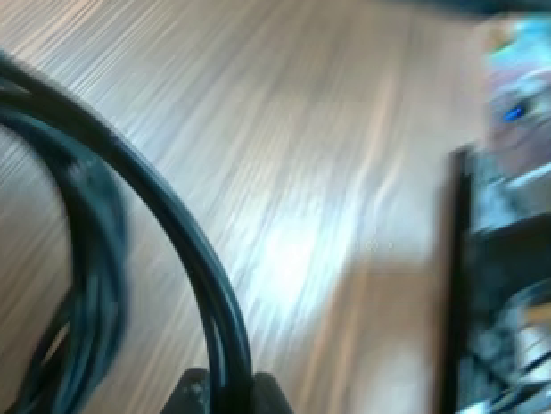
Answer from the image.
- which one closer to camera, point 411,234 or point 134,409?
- Point 134,409
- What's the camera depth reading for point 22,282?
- Around 24.2 centimeters
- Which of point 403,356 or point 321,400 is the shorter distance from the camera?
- Point 321,400
